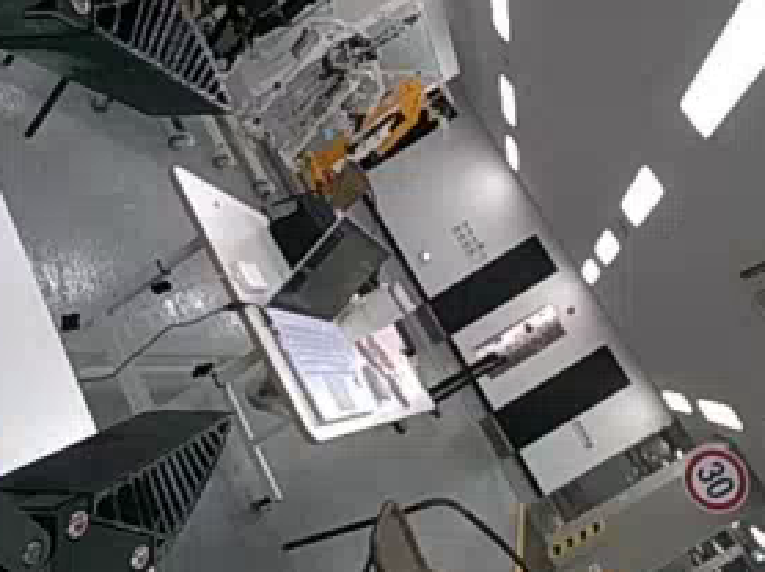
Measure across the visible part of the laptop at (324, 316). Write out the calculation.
Real span ≈ 34.9 cm
Edges: (316, 416), (333, 227)
Span in pixels = √((333 − 316)² + (416 − 227)²) = 190 px
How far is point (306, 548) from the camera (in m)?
2.234
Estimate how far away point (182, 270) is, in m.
2.591
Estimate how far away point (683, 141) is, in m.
3.965
